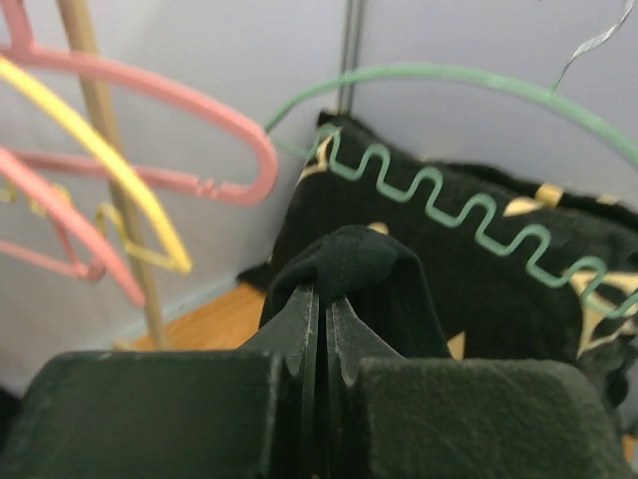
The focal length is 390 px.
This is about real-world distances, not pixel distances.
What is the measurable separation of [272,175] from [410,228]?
11.95 inches

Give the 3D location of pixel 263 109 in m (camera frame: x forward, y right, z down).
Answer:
(0.718, -0.113, -0.247)

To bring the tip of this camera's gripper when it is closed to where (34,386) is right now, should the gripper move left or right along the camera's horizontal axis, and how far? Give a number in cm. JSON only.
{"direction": "left", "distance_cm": 2.4}

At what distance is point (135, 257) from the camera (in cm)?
47.4

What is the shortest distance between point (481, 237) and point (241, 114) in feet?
1.491

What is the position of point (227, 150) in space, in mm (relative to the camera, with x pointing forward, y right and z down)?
(705, -176, -168)

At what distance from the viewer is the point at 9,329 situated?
56.5 cm

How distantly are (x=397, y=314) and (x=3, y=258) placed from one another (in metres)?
0.591

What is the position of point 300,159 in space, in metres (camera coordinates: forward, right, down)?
(0.849, -0.053, -0.183)

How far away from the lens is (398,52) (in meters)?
0.735

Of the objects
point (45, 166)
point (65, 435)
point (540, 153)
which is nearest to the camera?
point (65, 435)

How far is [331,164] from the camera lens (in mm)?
696

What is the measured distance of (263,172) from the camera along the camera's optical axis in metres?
0.324

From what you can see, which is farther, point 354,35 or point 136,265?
point 354,35

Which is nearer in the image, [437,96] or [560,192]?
[560,192]

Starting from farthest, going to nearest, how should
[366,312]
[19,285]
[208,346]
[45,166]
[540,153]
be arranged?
[208,346]
[540,153]
[19,285]
[45,166]
[366,312]

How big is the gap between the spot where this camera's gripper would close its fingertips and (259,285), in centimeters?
68.8

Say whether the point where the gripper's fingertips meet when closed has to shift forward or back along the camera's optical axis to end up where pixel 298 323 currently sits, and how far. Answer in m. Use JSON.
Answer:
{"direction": "back", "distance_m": 0.051}

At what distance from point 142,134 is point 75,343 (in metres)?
0.371

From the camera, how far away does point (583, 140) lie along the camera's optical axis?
578 mm

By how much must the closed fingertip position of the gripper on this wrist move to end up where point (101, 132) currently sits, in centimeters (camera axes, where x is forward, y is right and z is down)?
(23.7, -22.4, -12.9)

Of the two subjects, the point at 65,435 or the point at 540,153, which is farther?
the point at 540,153

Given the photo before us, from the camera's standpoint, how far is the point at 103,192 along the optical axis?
579mm

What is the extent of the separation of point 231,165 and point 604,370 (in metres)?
0.658

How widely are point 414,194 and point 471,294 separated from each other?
175 mm

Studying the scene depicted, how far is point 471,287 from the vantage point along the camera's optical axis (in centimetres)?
51.4

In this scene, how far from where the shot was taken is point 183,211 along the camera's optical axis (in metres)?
0.695
